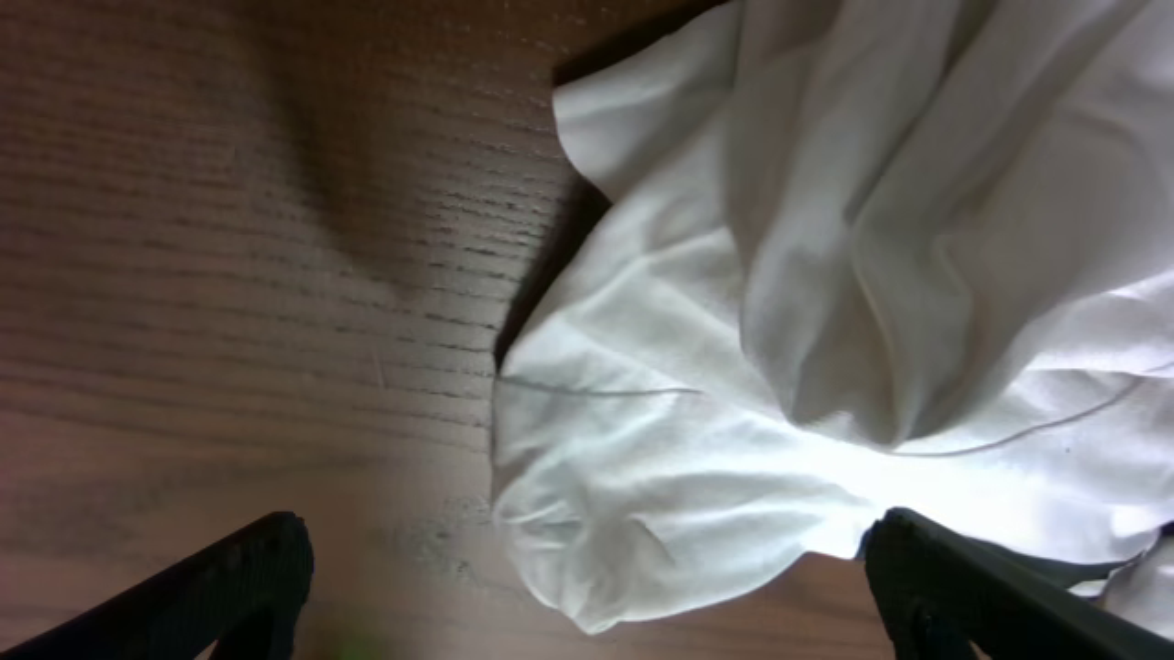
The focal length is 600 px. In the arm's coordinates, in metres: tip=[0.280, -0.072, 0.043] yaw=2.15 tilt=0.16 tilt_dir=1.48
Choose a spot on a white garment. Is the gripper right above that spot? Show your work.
White garment: pixel (956, 220)
Spot straight below the gripper: (562, 371)
Error right in the image ≈ 0.065 m
Error up in the image ≈ 0.043 m
Image right, in the arm's axes = (cos(yaw), sin(yaw)) = (cos(2.15), sin(2.15)) = (-0.547, 0.837)
Image up, in the arm's axes = (-sin(yaw), cos(yaw)) = (-0.837, -0.547)
Move = error right × image right + error up × image up = 0.065 × (-0.547, 0.837) + 0.043 × (-0.837, -0.547) = (-0.072, 0.031) m
Target = tip + move = (0.280, -0.072) + (-0.072, 0.031) = (0.208, -0.041) m
Distance to move = √((-0.072)² + 0.031²) = 0.078 m
Lined up (within 0.02 m)? 0.078 ≥ 0.02, so no
